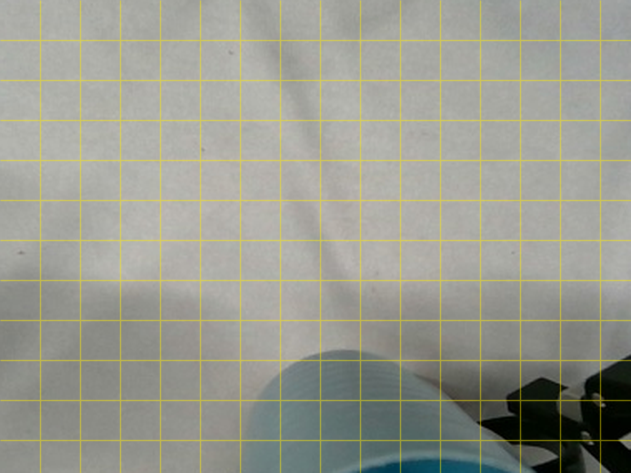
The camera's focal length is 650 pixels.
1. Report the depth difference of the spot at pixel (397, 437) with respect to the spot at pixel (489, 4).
Around -19.9 cm.
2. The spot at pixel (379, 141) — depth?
Around 32.2 cm.
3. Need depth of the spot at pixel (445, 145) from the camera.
Around 32.5 cm.
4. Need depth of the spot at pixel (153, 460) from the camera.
Around 32.0 cm.
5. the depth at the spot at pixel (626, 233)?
Around 33.5 cm.
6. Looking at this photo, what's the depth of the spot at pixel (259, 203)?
Around 31.8 cm.
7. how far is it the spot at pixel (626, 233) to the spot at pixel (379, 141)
Around 13.5 cm.
